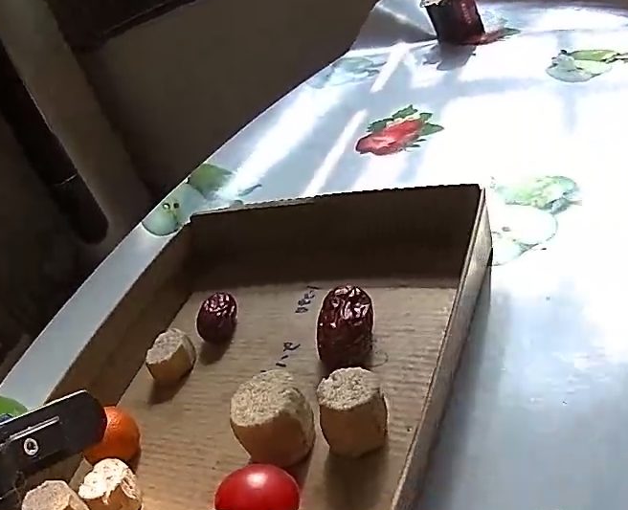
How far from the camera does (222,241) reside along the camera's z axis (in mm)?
384

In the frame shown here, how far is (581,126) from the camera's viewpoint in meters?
0.379

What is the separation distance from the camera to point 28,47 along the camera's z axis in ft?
5.418

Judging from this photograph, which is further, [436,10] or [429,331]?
[436,10]

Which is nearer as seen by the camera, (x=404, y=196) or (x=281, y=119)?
(x=404, y=196)

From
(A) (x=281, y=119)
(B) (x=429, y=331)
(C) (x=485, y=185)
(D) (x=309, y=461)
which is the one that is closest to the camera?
(D) (x=309, y=461)

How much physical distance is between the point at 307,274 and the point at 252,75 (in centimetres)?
144.7

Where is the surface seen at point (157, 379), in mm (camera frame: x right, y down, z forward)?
(-87, 65, 309)

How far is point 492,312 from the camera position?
10.44 inches

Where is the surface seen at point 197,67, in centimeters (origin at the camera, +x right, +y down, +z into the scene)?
(-36.4, -58.9, 174.2)

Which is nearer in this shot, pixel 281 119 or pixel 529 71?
pixel 529 71

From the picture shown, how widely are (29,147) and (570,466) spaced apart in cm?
192.1

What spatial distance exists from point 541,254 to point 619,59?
0.967 feet

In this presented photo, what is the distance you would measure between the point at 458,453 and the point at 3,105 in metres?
1.891

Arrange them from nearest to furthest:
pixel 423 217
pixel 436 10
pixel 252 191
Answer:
1. pixel 423 217
2. pixel 252 191
3. pixel 436 10

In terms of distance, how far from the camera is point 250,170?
0.496 meters

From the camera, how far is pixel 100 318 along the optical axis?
1.257ft

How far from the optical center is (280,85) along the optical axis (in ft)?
5.401

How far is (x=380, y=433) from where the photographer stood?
0.220 metres

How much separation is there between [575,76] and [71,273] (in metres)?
1.945

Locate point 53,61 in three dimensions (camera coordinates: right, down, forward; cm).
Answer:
(-85.9, -66.6, 174.0)

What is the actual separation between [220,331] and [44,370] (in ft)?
0.451

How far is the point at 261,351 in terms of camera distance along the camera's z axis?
0.984ft
